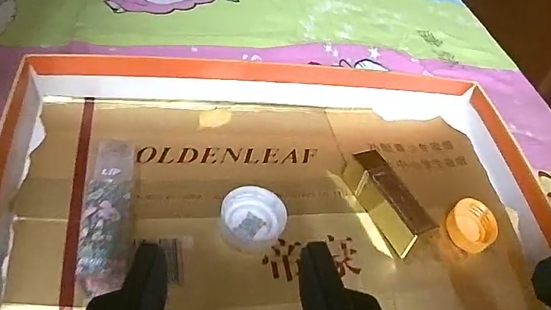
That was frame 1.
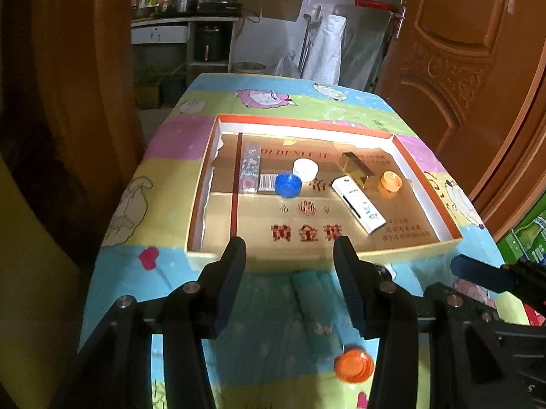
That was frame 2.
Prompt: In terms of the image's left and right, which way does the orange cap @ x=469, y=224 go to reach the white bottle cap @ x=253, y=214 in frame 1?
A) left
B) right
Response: A

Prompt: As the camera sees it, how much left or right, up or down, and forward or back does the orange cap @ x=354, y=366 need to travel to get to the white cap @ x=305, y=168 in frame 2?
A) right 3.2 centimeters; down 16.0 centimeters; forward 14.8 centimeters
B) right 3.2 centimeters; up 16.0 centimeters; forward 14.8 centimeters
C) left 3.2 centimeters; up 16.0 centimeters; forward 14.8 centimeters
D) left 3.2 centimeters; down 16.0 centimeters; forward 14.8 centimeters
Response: C

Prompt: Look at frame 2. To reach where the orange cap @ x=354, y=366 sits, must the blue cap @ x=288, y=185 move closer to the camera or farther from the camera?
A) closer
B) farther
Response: A

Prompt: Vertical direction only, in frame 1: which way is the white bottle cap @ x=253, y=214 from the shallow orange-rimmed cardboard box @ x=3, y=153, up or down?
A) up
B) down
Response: B

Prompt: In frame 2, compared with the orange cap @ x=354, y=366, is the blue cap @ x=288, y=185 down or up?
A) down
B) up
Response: B

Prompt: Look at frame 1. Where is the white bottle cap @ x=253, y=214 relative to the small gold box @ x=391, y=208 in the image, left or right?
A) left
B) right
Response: A

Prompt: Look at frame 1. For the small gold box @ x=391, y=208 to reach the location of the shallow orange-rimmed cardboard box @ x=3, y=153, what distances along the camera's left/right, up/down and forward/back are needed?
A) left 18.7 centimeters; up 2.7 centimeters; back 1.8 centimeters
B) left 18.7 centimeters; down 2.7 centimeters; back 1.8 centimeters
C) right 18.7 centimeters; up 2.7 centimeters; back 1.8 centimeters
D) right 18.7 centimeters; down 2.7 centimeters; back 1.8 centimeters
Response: A

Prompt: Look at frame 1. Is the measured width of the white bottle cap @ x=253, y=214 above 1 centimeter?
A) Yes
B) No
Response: A

